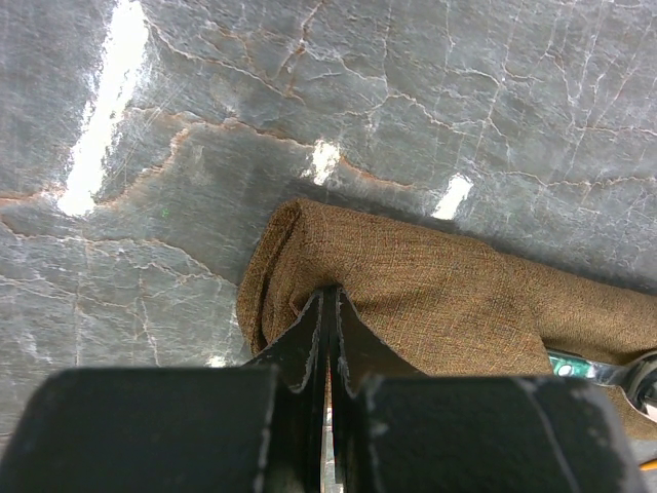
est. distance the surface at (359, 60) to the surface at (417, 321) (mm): 94
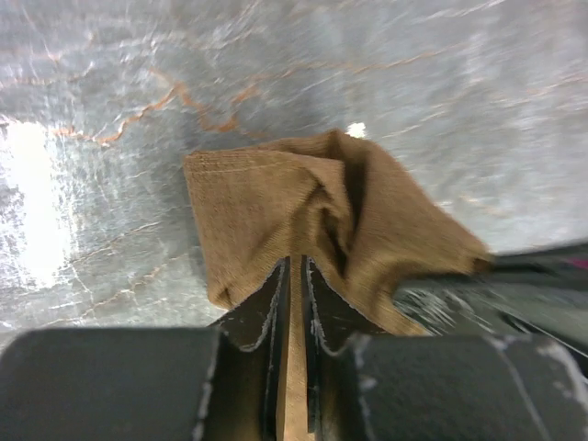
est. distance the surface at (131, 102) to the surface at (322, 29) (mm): 93
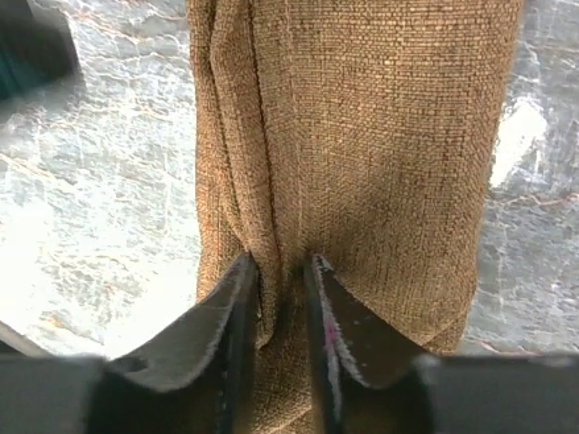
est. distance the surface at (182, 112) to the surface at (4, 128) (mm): 70
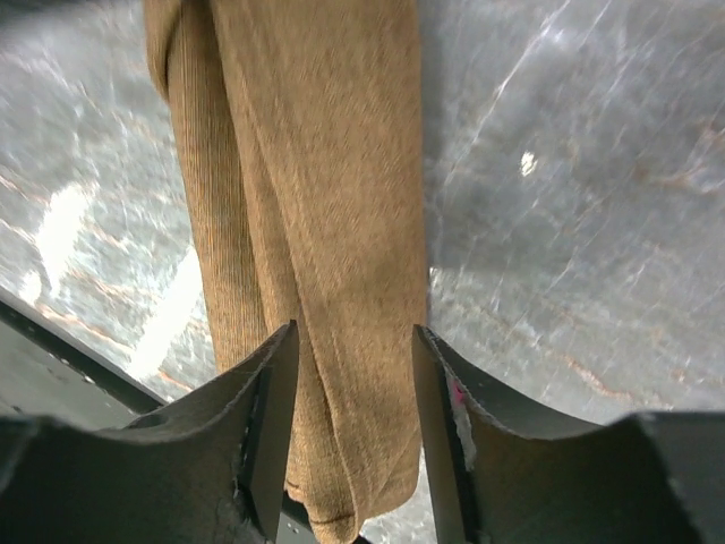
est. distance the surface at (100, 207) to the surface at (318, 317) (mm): 119
